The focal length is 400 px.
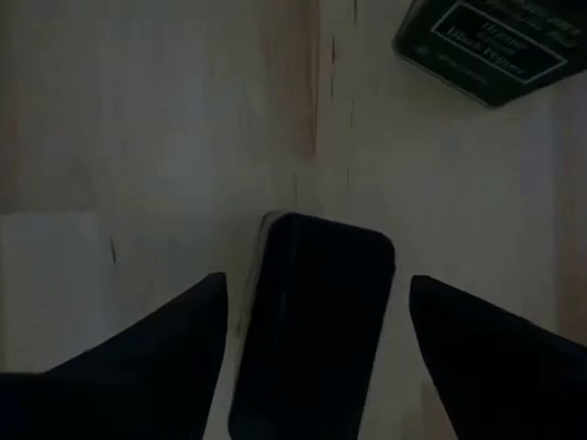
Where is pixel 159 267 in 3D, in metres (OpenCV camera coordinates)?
(-0.058, 0.020, 0.169)

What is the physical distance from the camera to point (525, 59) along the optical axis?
0.14 m

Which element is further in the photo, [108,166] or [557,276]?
[557,276]

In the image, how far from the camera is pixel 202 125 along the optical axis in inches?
6.68

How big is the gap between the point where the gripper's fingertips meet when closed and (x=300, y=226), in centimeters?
2.4

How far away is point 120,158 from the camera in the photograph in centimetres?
16.6

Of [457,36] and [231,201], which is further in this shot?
[231,201]

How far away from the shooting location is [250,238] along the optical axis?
6.78 inches

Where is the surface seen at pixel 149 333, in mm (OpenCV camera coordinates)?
(-26, 20, 70)

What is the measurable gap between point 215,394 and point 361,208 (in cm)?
10.4

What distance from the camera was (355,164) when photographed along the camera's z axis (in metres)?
0.18

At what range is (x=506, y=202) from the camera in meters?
0.18

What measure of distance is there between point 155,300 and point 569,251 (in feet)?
0.63

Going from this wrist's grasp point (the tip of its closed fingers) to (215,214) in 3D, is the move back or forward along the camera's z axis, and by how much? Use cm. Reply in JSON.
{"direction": "forward", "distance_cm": 6.2}

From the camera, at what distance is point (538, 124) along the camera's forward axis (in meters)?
0.18

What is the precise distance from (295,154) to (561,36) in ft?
0.33

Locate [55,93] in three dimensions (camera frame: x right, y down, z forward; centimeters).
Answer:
(-10.0, -5.3, 16.4)

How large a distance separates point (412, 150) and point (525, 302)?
89 millimetres

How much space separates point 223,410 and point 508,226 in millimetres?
154

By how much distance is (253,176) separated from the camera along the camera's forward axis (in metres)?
0.17

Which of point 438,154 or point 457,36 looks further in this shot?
point 438,154

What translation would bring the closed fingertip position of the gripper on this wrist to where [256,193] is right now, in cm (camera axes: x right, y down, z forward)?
(-2.5, -3.1, 6.3)

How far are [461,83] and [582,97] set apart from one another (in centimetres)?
6.3

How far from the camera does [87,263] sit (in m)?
0.17

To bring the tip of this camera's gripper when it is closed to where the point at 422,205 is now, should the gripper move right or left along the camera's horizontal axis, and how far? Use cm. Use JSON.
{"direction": "right", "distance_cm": 4.9}
